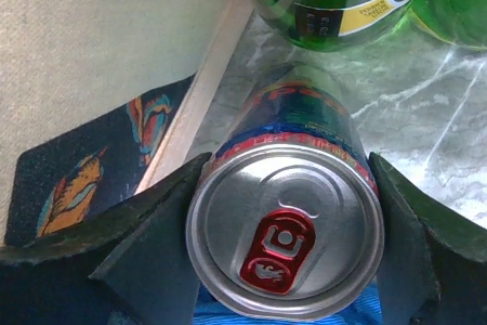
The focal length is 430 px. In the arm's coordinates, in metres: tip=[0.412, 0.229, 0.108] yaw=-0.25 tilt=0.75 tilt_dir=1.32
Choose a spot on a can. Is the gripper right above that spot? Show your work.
Can: at (286, 220)
Spot straight below the gripper: (289, 165)
Gap right in the image ≈ 0.002 m
Gap up in the image ≈ -0.004 m
Image right, in the arm's axes = (cos(yaw), sin(yaw)) = (cos(-0.25), sin(-0.25)) = (0.969, -0.247)
Image up, in the arm's axes = (-sin(yaw), cos(yaw)) = (0.247, 0.969)
Move = gap right * image right + gap up * image up = 0.002 * (0.969, -0.247) + (-0.004) * (0.247, 0.969) = (0.001, -0.004) m
Goal = tip + move = (0.412, 0.229) + (0.001, -0.004) = (0.413, 0.225) m
Distance to move = sqrt(0.001^2 + (-0.004)^2) = 0.004 m
Lined up (within 0.02 m)? 0.004 < 0.02, so yes
